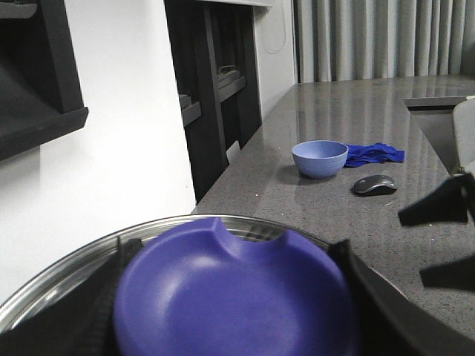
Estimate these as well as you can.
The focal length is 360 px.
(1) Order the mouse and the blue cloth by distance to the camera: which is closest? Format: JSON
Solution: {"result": "mouse"}
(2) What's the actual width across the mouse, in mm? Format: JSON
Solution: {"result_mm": 44}
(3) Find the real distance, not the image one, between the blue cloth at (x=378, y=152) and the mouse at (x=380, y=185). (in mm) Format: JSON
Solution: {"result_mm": 224}
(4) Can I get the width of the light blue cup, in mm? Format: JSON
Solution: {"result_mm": 128}
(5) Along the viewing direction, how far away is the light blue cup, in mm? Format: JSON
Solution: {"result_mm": 893}
